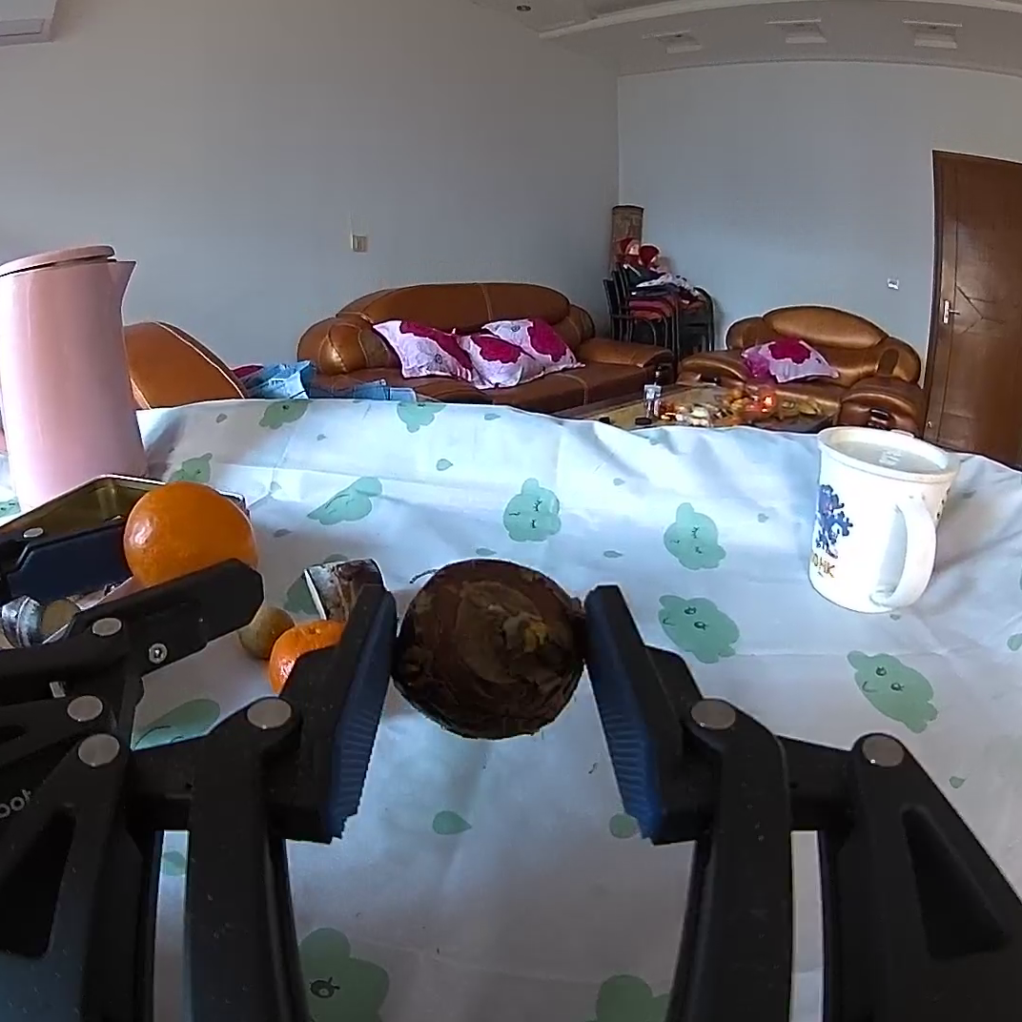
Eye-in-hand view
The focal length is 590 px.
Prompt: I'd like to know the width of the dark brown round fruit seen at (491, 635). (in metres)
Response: 0.037 m.

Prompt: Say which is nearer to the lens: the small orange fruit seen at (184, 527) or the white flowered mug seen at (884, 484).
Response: The small orange fruit.

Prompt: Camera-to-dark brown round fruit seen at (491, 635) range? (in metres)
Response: 0.108 m.

